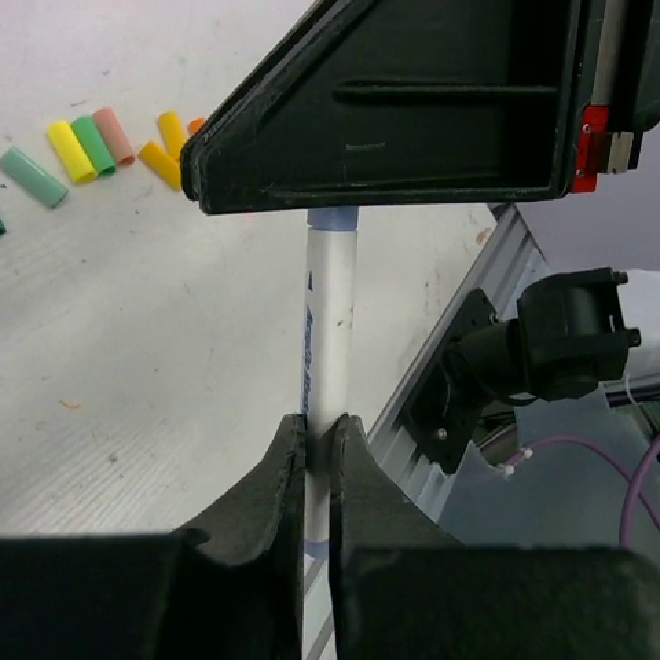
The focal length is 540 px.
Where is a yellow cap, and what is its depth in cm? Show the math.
Location: (62, 138)
Edge pixels: (54, 122), (87, 181)
Size in pixels = √((87 − 54)² + (181 − 122)²) = 68 px
Physical size ≈ 3.4 cm
Depth = focal length × physical size / size in pixels = 540 × 3.4 / 68 = 27.0 cm
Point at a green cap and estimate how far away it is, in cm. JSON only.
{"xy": [22, 171], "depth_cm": 25.8}
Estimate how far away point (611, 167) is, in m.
0.125
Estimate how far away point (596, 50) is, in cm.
11.8
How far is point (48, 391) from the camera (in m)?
0.246
